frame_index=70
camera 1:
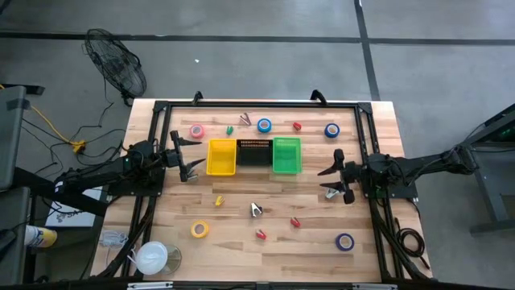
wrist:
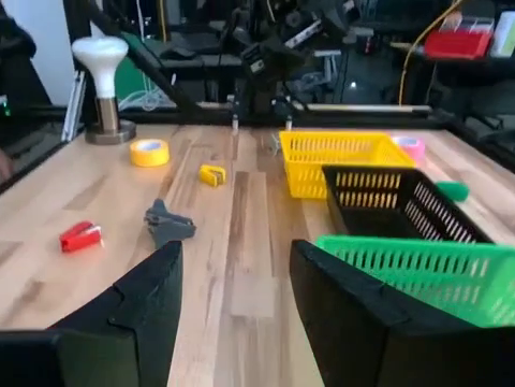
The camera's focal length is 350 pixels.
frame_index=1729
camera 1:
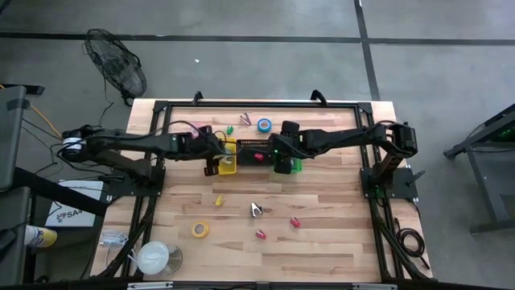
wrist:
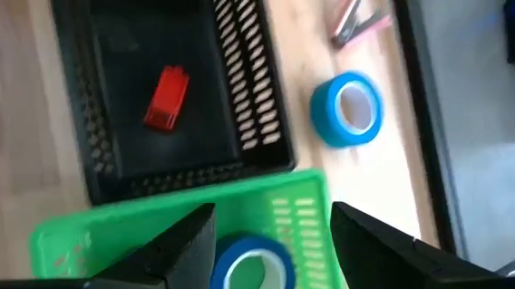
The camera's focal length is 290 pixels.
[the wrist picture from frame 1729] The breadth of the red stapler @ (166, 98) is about 1.7 centimeters.
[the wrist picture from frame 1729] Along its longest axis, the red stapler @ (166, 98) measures 4.3 centimeters.
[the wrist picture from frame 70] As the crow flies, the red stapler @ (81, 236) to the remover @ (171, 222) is 9.4 centimeters.
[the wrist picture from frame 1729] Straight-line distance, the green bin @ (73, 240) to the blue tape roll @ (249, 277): 11.7 centimeters.
